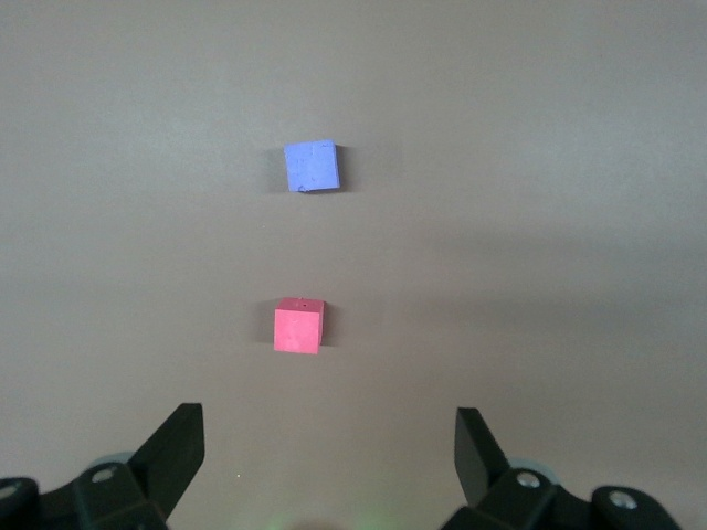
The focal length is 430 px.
the purple-blue block alignment move from the gripper axis - left: 4.8 cm, up: 16.5 cm
required lateral move for the pinkish-red cube - left
